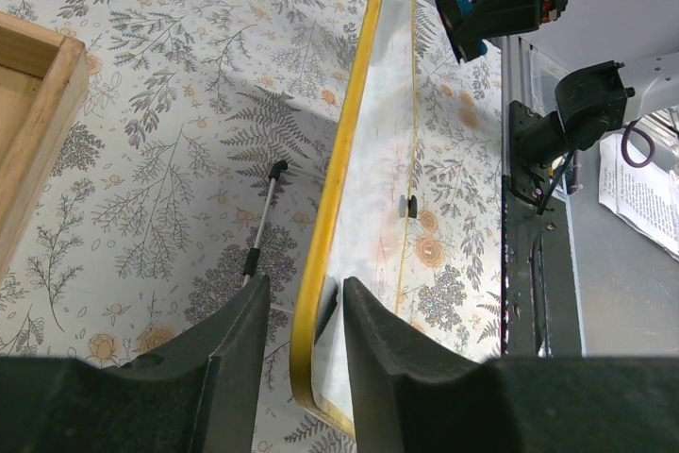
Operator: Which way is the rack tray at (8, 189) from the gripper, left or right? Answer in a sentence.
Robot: Horizontally, the rack tray at (8, 189) is offset from the gripper to the left.
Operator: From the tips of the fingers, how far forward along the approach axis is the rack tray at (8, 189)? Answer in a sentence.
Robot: Ignoring sideways offset, the rack tray at (8, 189) is ahead of the fingertips along the gripper's axis by 115 millimeters.
